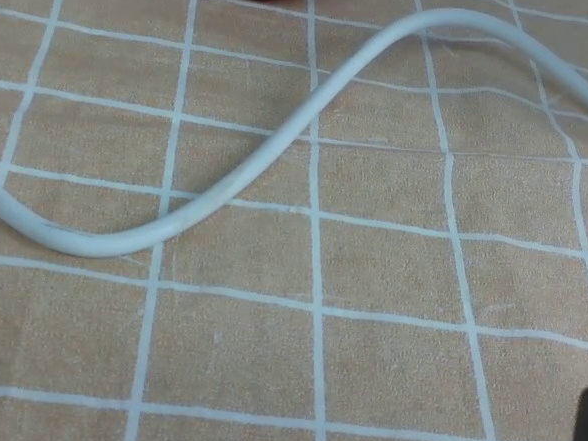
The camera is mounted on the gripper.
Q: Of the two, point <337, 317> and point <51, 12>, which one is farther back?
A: Point <51, 12>.
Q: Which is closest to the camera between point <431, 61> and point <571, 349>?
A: Point <571, 349>.
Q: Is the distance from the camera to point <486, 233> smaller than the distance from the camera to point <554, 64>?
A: Yes.
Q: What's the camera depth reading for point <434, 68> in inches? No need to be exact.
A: 14 inches.
